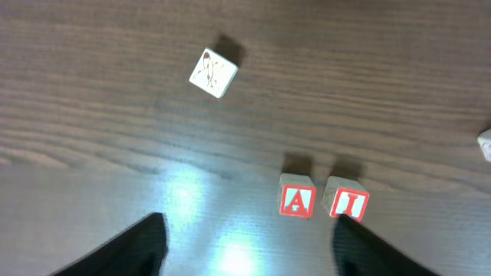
Query: Is the gripper to the left of the block located at [213, 73] in the image? Answer yes or no.
Result: no
Query: i need the depth for the block located at [213, 73]
Use inches.
Result: The camera is 8.1 in from the block located at [213, 73].
